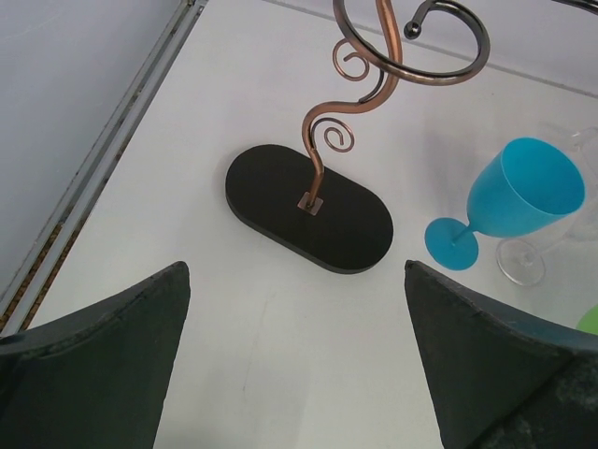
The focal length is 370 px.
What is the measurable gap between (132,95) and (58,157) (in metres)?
0.155

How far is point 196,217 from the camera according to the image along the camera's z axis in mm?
436

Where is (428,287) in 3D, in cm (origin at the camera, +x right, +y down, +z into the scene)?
(4.3, 2.1, 12.3)

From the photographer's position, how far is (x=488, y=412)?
84 mm

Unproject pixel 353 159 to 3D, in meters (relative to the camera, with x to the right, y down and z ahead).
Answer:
(0.073, -0.093, 0.513)

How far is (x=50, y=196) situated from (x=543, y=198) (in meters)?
0.559

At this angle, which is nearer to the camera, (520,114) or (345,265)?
(345,265)

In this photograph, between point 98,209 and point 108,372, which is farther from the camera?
point 98,209

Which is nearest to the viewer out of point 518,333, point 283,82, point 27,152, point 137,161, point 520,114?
point 518,333

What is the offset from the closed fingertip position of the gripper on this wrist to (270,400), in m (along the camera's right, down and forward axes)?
(-0.029, 0.157, 0.213)

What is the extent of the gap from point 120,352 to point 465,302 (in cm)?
9.1

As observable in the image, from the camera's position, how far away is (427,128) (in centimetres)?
56.4

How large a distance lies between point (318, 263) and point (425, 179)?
21.3cm

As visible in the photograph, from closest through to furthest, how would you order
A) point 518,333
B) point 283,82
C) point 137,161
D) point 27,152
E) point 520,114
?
point 518,333
point 27,152
point 137,161
point 283,82
point 520,114

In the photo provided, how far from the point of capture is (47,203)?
441 mm

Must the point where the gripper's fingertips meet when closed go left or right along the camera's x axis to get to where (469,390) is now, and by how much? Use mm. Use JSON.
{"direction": "right", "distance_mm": 46}

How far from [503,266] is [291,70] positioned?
421 millimetres

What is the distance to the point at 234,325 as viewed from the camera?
0.388 metres

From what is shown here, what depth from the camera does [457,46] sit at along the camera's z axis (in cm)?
66.3

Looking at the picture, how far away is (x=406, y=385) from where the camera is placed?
1.279ft

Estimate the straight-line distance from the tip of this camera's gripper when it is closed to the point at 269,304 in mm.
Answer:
267

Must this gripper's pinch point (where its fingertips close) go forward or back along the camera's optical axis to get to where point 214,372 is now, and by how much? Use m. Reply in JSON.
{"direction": "forward", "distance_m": 0.216}

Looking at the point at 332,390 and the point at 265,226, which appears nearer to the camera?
the point at 332,390

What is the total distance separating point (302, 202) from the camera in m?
0.447

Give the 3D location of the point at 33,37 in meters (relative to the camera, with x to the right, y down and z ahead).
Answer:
(-0.270, -0.188, 0.362)

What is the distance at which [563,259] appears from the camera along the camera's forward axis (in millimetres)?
498

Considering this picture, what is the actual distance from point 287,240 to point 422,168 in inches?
9.45
